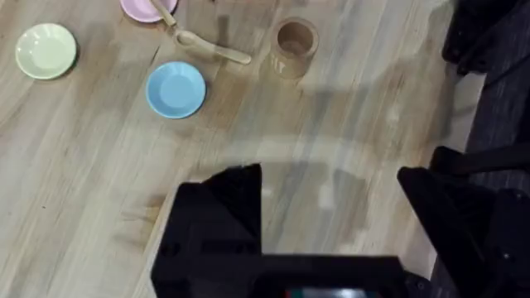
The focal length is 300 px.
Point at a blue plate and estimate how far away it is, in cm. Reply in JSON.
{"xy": [175, 89], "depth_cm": 40.9}
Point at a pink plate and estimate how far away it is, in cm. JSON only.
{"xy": [147, 16], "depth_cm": 41.7}
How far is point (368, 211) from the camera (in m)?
0.400
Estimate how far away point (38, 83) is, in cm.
40.9
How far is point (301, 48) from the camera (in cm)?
40.3
